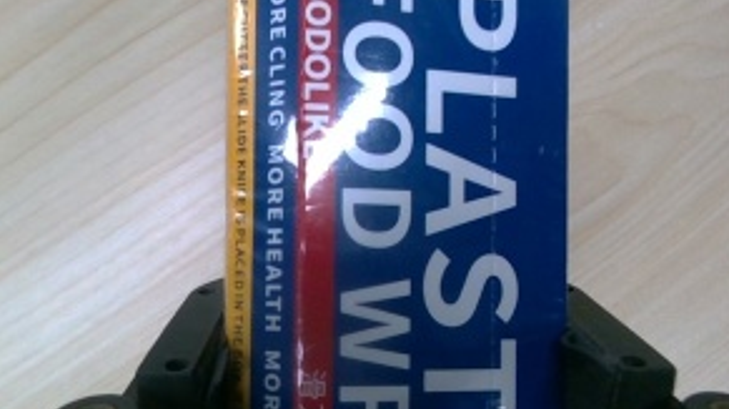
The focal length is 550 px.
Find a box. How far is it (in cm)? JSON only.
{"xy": [397, 287], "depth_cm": 8.0}
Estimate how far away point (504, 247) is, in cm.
8.3
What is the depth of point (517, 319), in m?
0.08
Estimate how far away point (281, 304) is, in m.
0.08
